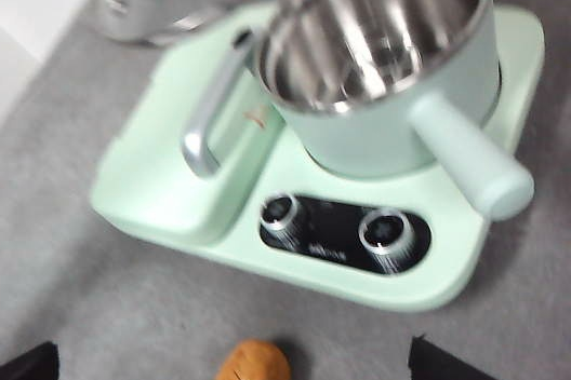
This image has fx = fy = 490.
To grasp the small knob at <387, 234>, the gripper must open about 4.1 centimeters.
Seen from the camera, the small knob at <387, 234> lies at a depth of 32.0 centimeters.
